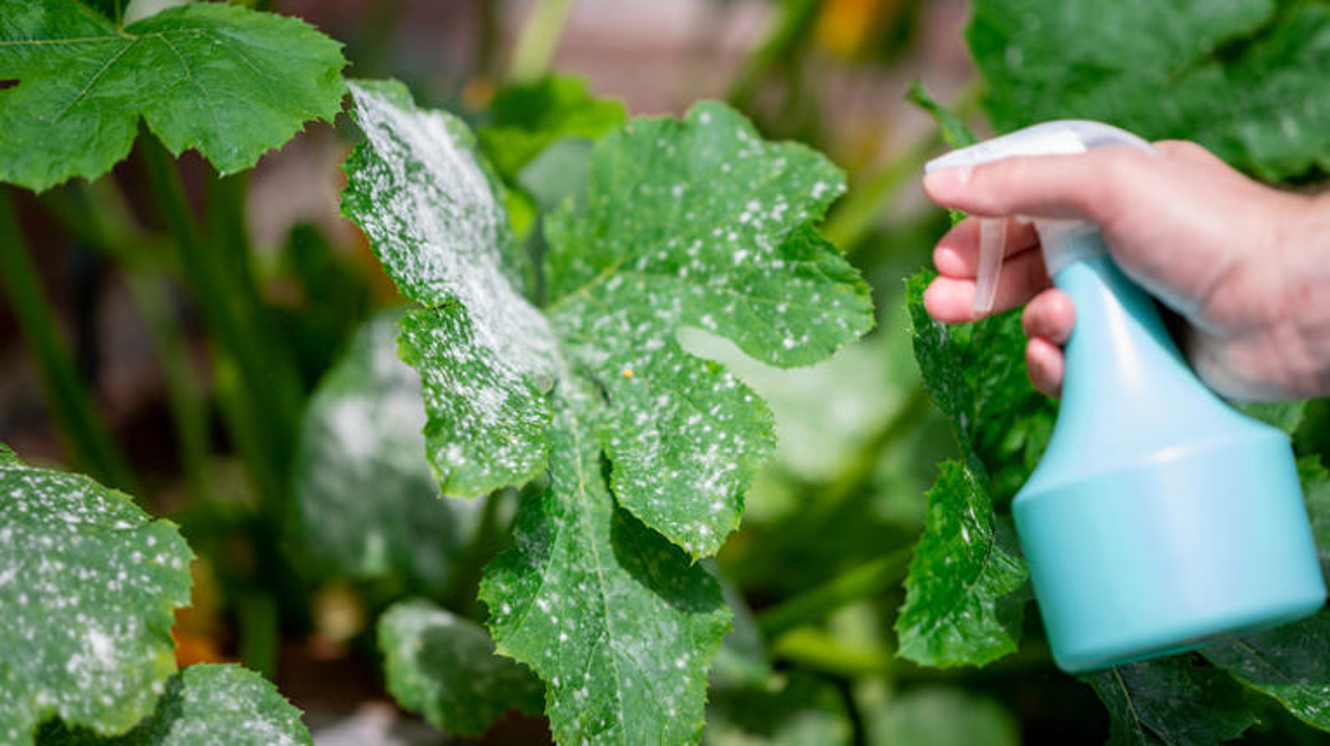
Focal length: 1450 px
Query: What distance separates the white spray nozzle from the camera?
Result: 50.6 cm
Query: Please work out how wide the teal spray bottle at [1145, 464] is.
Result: 8.6 cm
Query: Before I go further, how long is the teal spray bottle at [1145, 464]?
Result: 17.4 cm
